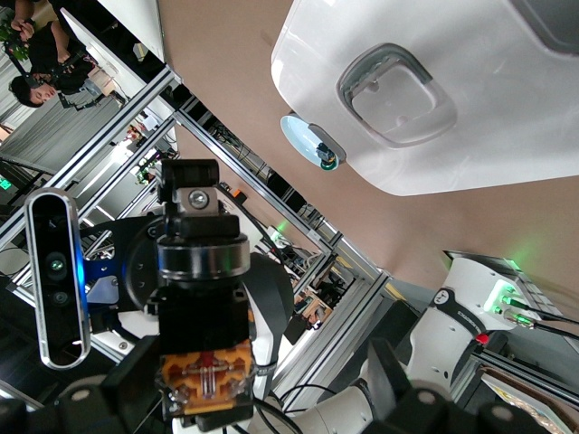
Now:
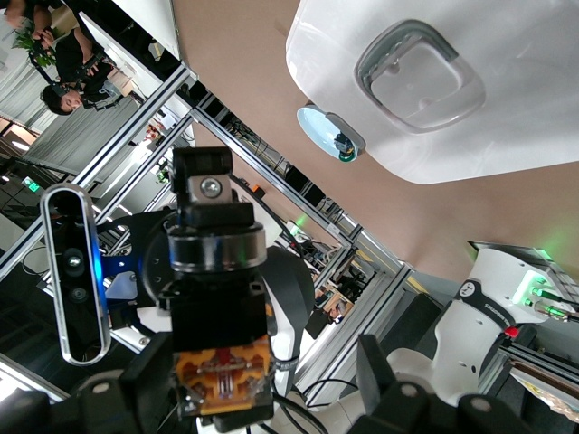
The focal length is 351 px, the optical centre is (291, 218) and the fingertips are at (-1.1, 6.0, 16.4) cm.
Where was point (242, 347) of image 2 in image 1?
[225, 350]
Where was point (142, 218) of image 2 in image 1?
[126, 224]
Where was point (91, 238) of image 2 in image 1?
[75, 242]
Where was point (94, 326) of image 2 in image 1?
[71, 330]
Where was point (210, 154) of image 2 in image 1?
[198, 166]
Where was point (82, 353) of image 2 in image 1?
[55, 357]
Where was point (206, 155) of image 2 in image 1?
[194, 167]
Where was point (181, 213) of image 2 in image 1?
[168, 223]
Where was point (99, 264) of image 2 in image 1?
[81, 268]
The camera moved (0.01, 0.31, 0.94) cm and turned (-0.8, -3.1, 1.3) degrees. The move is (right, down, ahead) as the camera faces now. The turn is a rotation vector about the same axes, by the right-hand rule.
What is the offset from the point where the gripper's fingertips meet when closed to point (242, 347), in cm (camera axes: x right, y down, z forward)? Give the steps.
Match in image 1: (225, 350)
Lens distortion: small
Without the rotation = (225, 350) rotated by (0.8, 3.1, -1.3) degrees = (248, 345)
Shift in x = 248 − 242 = 6 px, too small to triangulate
Estimated depth ≈ 13.4 cm
Right of the camera = (x − centre x) × depth / focal length = (242 − 291) × 13.4 / 351 = -1.9 cm
Down from the camera = (y − centre y) × depth / focal length = (347 − 218) × 13.4 / 351 = 4.9 cm
From the fingertips = (right, down, depth) − fingertips = (-1.9, 4.9, 13.4) − (-1.1, 6.0, 16.4) = (-0.8, -1.1, -3.0) cm
Would the fingertips close on that exact spot? maybe
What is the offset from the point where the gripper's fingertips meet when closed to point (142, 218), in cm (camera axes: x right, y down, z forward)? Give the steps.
Match in image 1: (126, 224)
Lens distortion: small
Without the rotation = (126, 224) rotated by (0.8, 3.1, -1.3) degrees = (149, 222)
Shift in x = 149 − 142 = 7 px, too small to triangulate
Estimated depth ≈ 25.3 cm
Right of the camera = (x − centre x) × depth / focal length = (142 − 291) × 25.3 / 351 = -10.7 cm
Down from the camera = (y − centre y) × depth / focal length = (218 − 218) × 25.3 / 351 = 0.0 cm
From the fingertips = (right, down, depth) − fingertips = (-10.7, 0.0, 25.3) − (-1.1, 6.0, 16.4) = (-9.6, -6.0, 8.9) cm
Would the fingertips close on that exact spot? no
